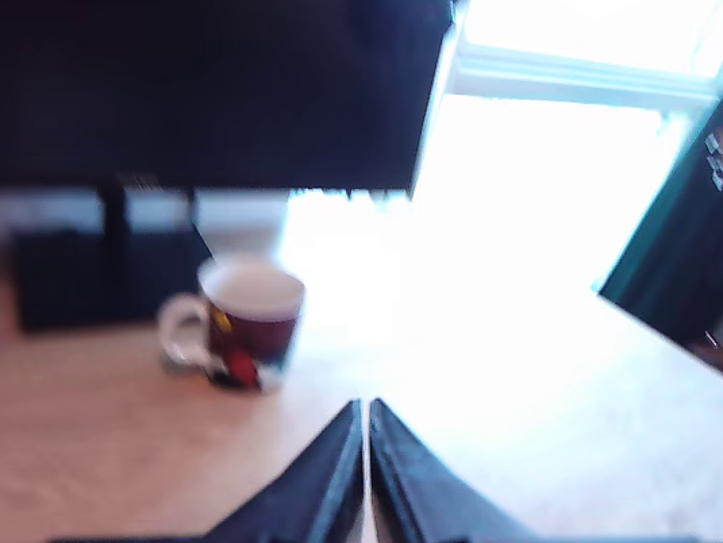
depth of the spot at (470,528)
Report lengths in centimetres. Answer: 8.0cm
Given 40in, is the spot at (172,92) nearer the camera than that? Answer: Yes
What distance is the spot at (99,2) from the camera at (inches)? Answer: 16.2in
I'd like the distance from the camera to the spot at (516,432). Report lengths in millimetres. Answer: 495mm
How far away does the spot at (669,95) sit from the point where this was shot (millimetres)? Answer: 1357mm
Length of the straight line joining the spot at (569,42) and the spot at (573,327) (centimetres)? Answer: 71.8cm
